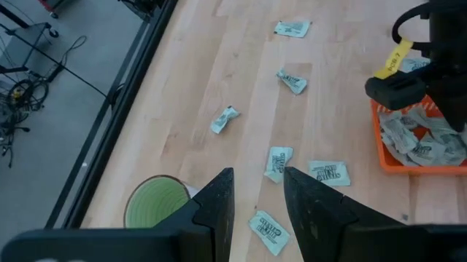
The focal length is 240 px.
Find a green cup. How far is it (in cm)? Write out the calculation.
Location: (159, 196)
Endpoints: (124, 223), (179, 181)
Size in pixels = √((179 - 124)² + (223 - 181)²) = 69 px
Actual size ≈ 8.1 cm
Depth = focal length · actual size / size in pixels = 240 · 8.1 / 69 = 28.2 cm
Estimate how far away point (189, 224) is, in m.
0.059
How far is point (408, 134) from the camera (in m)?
0.292
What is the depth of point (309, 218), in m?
0.079
